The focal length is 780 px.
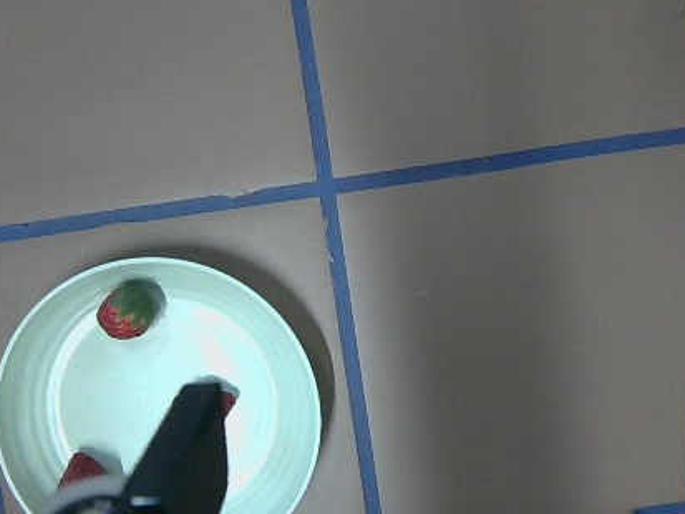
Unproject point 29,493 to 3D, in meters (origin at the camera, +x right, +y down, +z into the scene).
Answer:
(-0.187, 0.141, 0.486)

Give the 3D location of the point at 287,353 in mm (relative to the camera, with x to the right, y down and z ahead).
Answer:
(-32, 58, 473)

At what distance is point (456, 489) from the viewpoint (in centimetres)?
48.8

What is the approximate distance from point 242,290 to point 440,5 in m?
0.207

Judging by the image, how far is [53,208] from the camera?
490 mm

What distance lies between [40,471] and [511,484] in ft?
0.947

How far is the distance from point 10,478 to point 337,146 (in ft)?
0.905

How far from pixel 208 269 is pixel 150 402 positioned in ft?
0.319

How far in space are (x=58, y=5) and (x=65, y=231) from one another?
0.137 meters

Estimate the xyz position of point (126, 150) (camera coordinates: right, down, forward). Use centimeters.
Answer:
(-13.1, -6.6, 48.2)

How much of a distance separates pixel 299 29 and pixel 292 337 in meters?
0.185

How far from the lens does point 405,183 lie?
1.545 ft

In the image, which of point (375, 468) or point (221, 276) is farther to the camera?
point (375, 468)

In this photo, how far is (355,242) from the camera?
18.77 inches

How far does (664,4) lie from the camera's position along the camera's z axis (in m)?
0.448

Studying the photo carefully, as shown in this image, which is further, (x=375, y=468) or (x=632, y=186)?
(x=375, y=468)

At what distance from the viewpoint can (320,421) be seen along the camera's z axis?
46.6cm

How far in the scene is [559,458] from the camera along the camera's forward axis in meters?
0.481

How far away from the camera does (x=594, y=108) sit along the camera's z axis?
457 mm

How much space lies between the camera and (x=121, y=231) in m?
0.488
